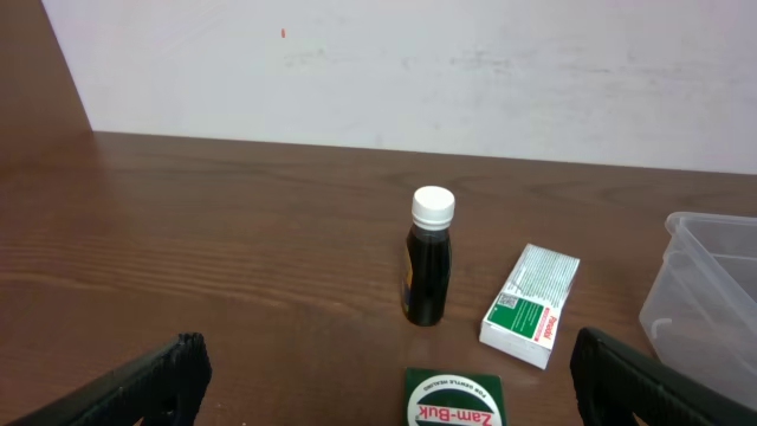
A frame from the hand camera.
Only counting the approach direction, the container seen at x=698, y=318 is forward of the fingertip plane by 12.5 cm.
The sideways and vertical offset from the gripper's axis to the green Zam-Buk box seen at x=451, y=398 is 4.4 cm to the right and 13.3 cm down.
Measured against the claw, the container seen at x=698, y=318 lies right.
Relative to my fingers, the white cap is on my right.
The axial distance from the jaws to the green Zam-Buk box seen at x=451, y=398 is 9.1 cm.
